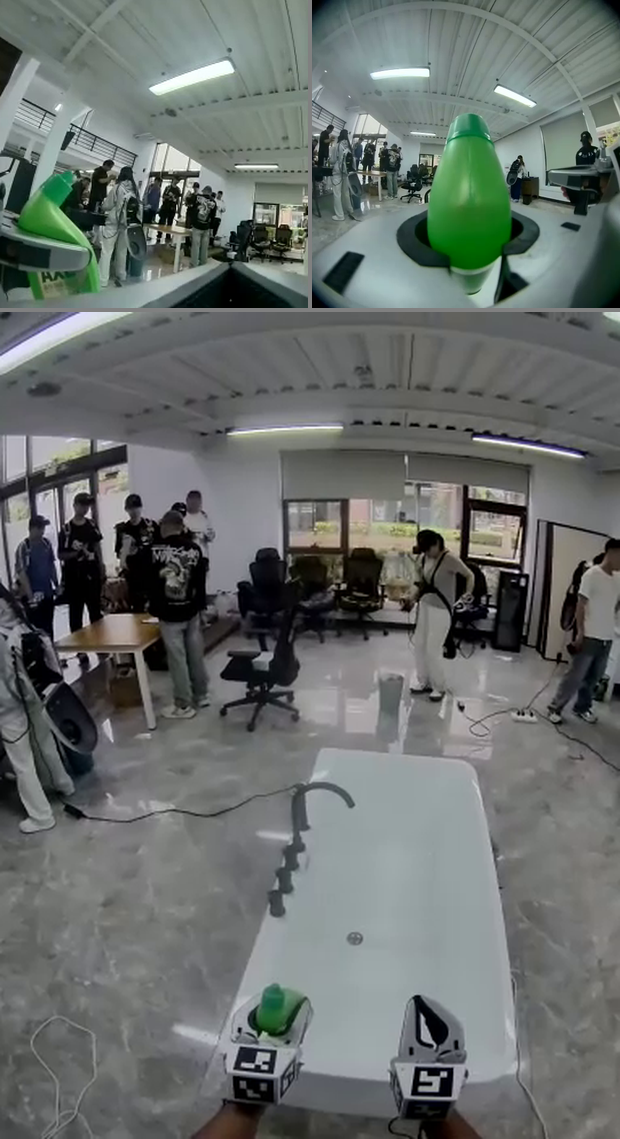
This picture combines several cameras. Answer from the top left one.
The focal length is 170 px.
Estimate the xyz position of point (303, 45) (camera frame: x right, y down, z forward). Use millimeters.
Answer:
(1399, -1243, 1225)

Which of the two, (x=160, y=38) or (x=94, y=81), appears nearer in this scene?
(x=160, y=38)

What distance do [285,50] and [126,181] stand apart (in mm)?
2564

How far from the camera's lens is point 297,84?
1.67m

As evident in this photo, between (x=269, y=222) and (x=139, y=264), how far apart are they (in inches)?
152.14

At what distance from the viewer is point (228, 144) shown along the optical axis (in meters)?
3.95

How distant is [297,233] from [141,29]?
565.3 cm

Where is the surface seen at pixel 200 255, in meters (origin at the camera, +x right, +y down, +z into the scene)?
(0.745, 1.910, 2.903)

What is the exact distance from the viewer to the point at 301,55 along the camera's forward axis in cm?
133.8

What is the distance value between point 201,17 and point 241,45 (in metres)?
0.53

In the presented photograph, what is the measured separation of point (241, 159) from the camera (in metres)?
4.21

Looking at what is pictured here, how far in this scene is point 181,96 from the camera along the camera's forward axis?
114.10 inches

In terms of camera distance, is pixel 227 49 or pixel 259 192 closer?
pixel 227 49

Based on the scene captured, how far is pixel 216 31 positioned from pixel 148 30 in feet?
2.58

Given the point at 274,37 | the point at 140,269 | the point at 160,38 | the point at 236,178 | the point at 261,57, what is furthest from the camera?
the point at 236,178

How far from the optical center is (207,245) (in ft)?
9.44

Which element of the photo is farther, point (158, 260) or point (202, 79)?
point (158, 260)

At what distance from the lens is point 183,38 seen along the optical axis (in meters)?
1.87

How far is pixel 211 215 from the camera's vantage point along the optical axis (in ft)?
10.00

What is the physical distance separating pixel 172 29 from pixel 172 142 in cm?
272.3

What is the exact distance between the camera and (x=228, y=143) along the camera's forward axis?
388.5 cm

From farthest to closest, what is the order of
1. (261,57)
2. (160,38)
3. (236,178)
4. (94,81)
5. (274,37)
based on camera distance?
(236,178), (94,81), (160,38), (261,57), (274,37)

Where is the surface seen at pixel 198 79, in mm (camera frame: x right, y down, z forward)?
(470, -886, 1968)
